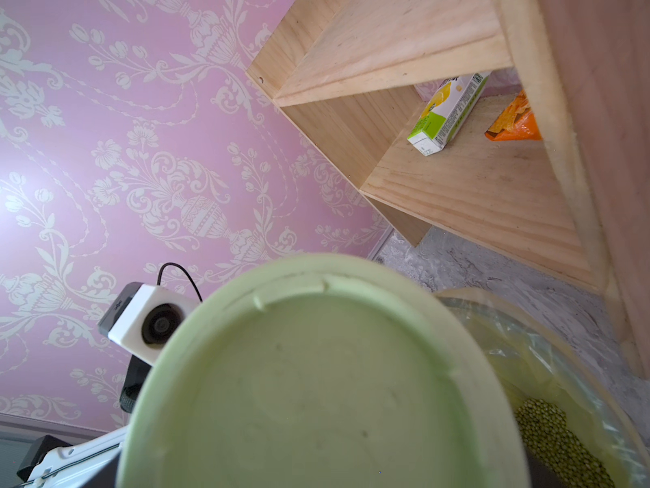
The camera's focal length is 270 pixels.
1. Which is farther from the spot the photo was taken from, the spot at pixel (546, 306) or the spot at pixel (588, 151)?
the spot at pixel (546, 306)
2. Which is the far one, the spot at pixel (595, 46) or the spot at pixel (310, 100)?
the spot at pixel (310, 100)
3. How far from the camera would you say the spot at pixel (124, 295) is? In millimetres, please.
153 mm
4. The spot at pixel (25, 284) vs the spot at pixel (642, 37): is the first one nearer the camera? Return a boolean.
false
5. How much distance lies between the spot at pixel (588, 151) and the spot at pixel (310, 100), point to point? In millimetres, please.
248 mm
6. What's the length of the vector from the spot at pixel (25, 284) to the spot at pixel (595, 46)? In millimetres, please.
782 mm
